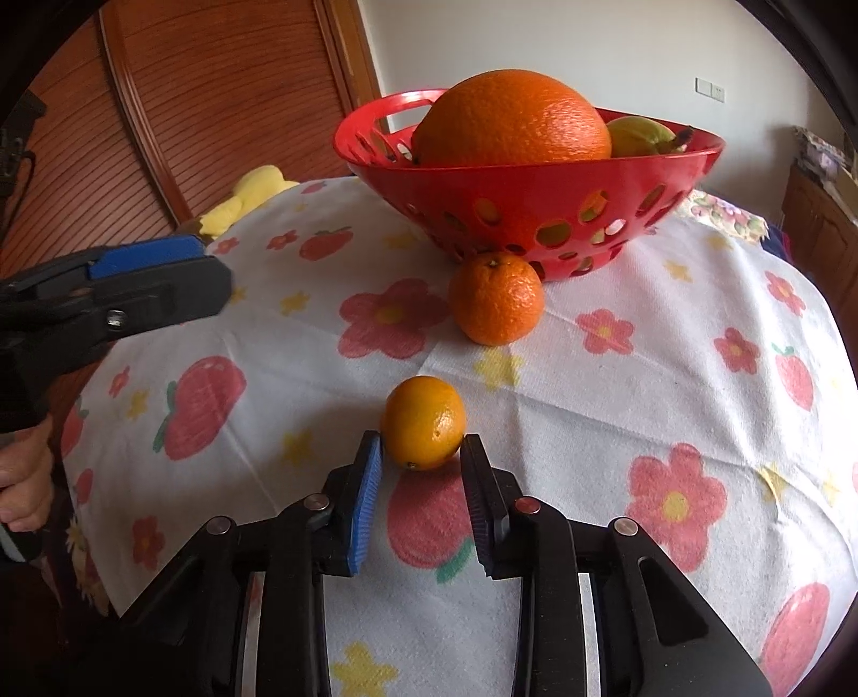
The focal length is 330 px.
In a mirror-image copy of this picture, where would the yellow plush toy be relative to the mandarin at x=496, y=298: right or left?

right

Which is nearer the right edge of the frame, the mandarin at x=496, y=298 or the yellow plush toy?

the mandarin

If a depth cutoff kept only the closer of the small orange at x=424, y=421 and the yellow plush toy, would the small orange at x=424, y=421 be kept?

yes

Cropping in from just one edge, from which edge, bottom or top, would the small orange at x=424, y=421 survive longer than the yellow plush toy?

top

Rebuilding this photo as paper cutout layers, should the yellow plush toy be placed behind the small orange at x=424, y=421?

yes

